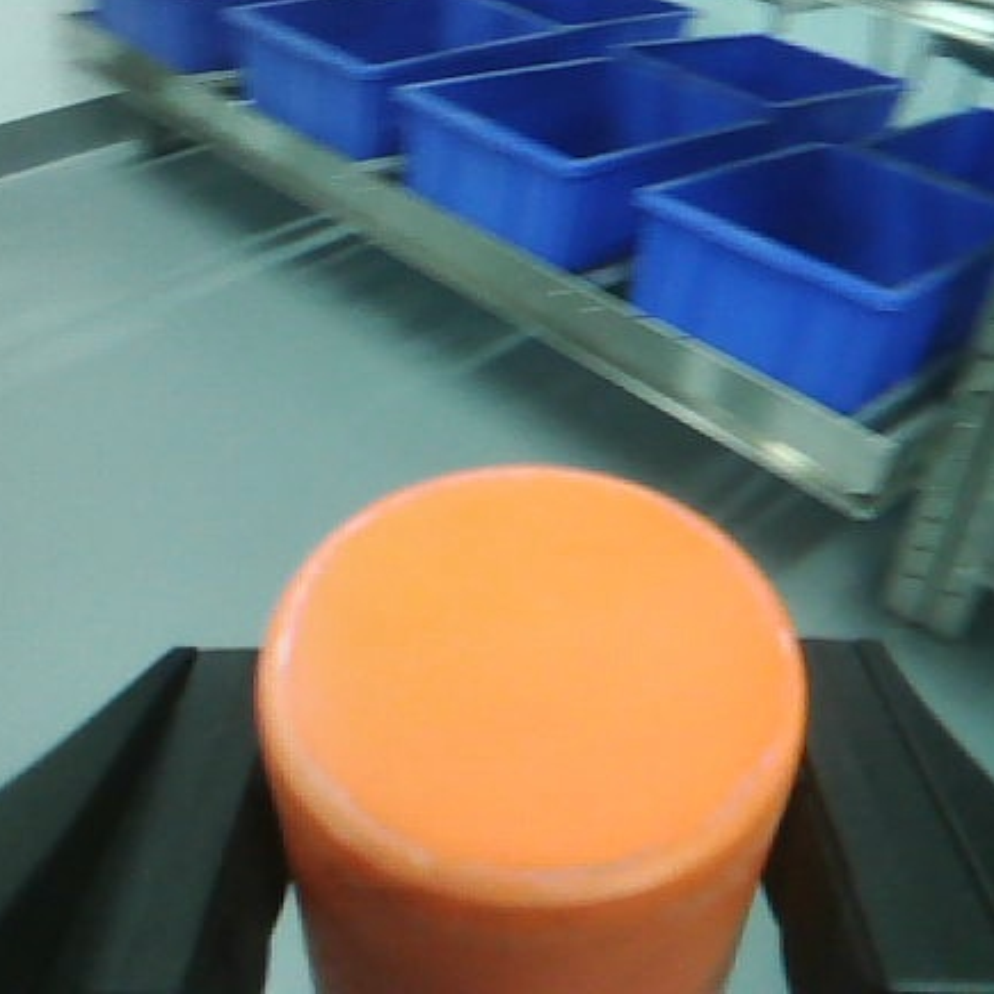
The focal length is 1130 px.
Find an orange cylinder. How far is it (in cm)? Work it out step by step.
Pixel: (533, 672)
Opposite edges: (257, 730), (807, 730)
Size in pixels = 807 - 257 = 550 px
Real size ≈ 4.9 cm
Distance from the camera = focal length * real size / size in pixels = 1130 * 4.9 / 550 = 10.1 cm
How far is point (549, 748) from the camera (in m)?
0.097
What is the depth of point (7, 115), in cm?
237.5
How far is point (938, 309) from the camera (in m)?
1.342
